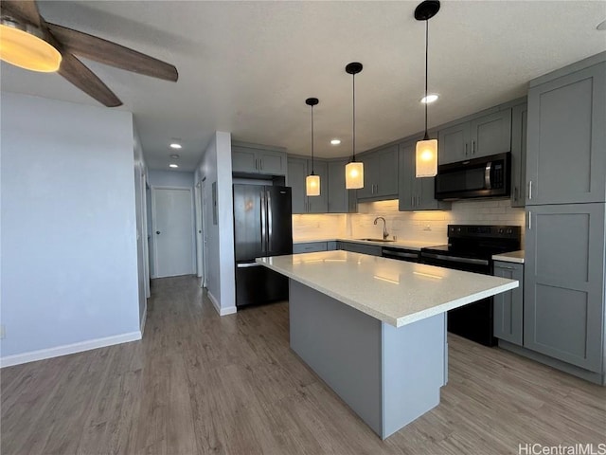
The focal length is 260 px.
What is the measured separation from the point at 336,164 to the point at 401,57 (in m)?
3.24

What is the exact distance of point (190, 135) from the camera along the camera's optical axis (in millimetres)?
3518

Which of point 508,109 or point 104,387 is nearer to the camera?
point 104,387

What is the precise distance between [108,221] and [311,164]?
3254mm

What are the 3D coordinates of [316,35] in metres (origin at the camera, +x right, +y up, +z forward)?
(0.09, 1.20, 1.62)

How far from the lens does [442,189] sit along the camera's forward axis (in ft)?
10.7

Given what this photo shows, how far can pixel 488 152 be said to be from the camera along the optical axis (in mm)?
2869

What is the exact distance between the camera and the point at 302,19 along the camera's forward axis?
1.49m

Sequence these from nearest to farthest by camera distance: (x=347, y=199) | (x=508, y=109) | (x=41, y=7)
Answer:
(x=41, y=7), (x=508, y=109), (x=347, y=199)

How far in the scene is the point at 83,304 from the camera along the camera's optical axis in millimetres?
2611

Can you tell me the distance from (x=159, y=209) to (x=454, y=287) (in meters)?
5.90

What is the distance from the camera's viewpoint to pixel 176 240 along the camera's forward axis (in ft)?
19.5

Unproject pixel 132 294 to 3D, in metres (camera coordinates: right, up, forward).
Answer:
(-1.87, -0.73, 2.83)

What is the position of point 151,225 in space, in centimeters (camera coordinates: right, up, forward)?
(-326, 5, 555)

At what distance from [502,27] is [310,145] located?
2.84 metres

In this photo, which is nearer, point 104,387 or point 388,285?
point 388,285

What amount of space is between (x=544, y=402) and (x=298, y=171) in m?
4.15

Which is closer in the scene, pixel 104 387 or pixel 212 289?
pixel 104 387

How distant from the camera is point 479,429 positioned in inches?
61.9

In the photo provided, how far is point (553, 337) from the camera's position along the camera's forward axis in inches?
85.6

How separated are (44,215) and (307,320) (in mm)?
2669

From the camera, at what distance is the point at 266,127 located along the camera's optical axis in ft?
10.8

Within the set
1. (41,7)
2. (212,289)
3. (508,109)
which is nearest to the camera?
(41,7)
